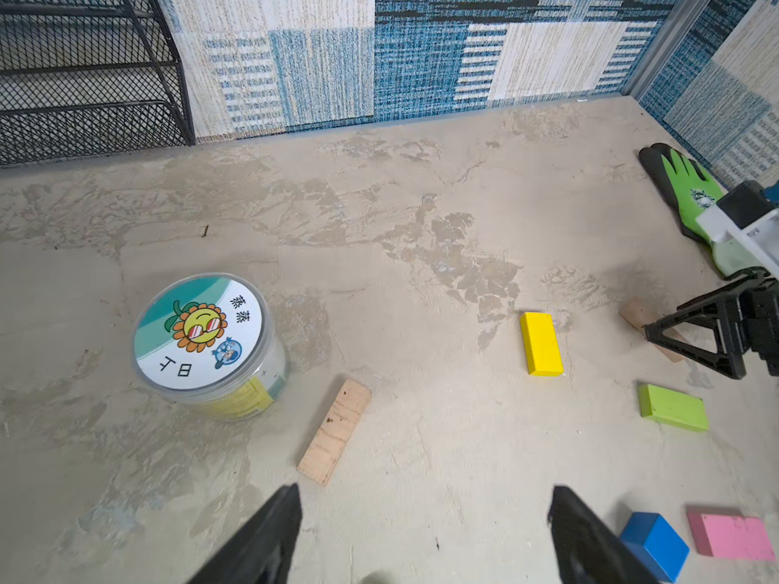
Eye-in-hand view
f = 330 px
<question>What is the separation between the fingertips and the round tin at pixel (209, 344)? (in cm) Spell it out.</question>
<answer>Nineteen centimetres</answer>
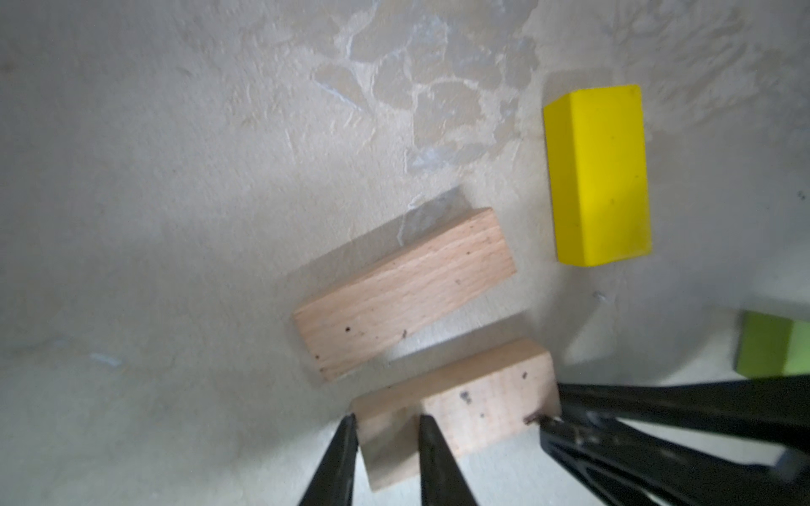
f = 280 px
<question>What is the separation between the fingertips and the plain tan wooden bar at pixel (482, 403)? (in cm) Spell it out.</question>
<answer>Three centimetres</answer>
